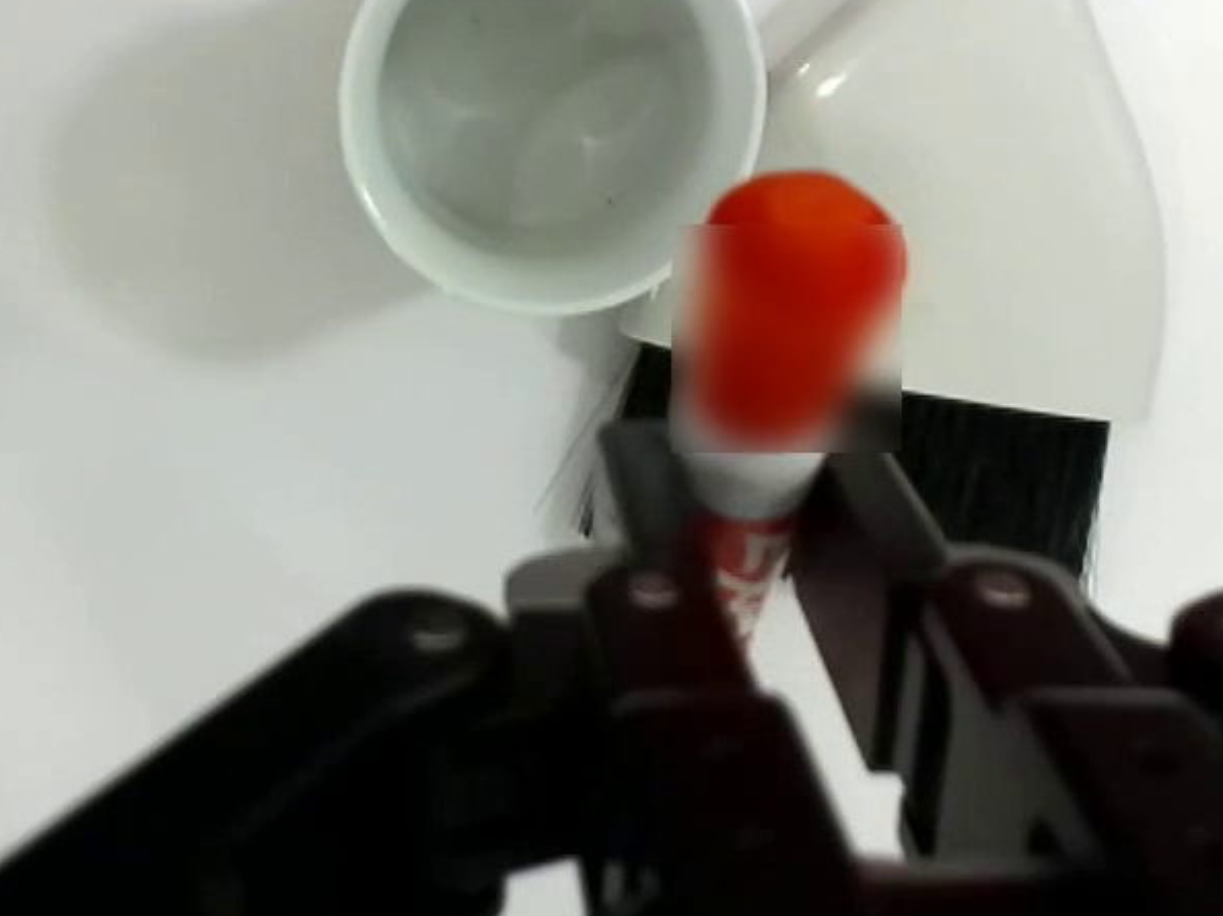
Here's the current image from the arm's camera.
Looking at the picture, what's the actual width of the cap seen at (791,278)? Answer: 1.8 cm
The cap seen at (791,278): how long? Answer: 2.8 cm
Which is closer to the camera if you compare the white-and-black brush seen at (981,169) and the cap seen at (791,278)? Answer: the cap
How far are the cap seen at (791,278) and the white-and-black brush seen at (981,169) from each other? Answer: 30.6 cm
